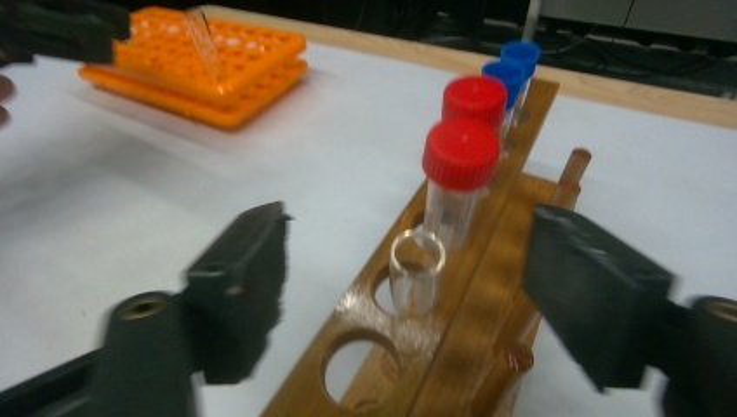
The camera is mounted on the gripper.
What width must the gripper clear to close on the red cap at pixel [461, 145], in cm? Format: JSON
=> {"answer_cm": 1.9}
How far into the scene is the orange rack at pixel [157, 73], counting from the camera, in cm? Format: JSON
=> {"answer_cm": 34.1}
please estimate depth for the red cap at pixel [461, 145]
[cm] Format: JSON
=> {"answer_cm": 10.4}
